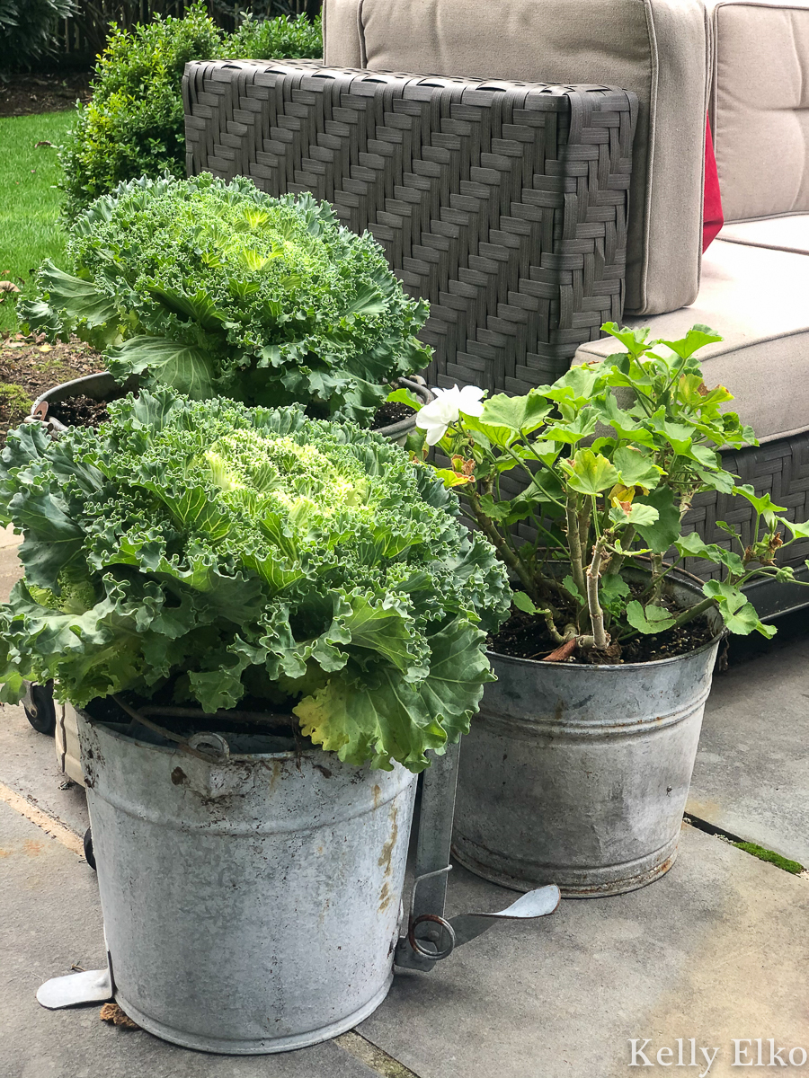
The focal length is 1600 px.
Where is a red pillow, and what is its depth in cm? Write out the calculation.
Pixel: (711, 195)
Opposite edges: (706, 249), (708, 119)
Apparent size = √((708 - 706)² + (249 - 119)²) = 130 px
Actual size ≈ 18.7 cm
Distance = focal length × actual size / apparent size = 1600 × 18.7 / 130 = 230.2 cm
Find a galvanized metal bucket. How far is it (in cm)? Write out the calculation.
Pixel: (244, 886)
Opposite edges: (79, 734), (377, 1006)
Apparent size = √((377 - 79)² + (1006 - 734)²) = 403 px
Actual size ≈ 37.6 cm
Distance = focal length × actual size / apparent size = 1600 × 37.6 / 403 = 149.3 cm
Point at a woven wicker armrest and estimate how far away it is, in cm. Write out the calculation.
Pixel: (446, 193)
Opposite edges: (187, 66), (620, 280)
Apparent size = √((620 - 187)² + (280 - 66)²) = 483 px
Actual size ≈ 59.9 cm
Distance = focal length × actual size / apparent size = 1600 × 59.9 / 483 = 198.4 cm
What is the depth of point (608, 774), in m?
1.699
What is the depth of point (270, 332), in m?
1.691
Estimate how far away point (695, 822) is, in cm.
188.3
